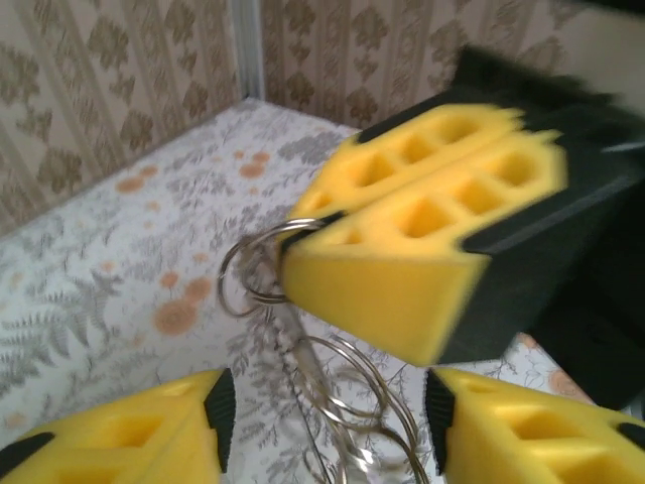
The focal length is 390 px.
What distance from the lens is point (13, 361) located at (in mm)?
372

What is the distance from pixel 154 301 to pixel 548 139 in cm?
42.6

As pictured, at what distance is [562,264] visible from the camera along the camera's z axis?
85 mm

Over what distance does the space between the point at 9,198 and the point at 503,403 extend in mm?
645

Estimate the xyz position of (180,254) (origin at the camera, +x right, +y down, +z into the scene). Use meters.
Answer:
(-0.179, 0.015, 0.482)

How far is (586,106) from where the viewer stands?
0.094 m

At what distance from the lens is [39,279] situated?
0.446 metres

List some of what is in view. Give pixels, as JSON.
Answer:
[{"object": "keyring", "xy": [223, 279]}]

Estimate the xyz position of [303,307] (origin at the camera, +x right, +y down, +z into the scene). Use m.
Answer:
(-0.005, 0.014, 0.088)

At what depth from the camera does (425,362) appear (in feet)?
0.292

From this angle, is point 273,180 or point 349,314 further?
point 273,180

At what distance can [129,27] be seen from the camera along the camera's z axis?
582mm

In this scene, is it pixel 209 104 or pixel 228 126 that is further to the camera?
pixel 209 104

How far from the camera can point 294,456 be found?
32.1 cm

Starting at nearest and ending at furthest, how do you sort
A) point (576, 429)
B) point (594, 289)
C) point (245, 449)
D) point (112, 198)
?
point (576, 429) → point (594, 289) → point (245, 449) → point (112, 198)

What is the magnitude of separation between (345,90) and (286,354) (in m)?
0.556

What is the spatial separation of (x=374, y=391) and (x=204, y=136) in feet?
1.764

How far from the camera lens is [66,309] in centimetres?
41.7
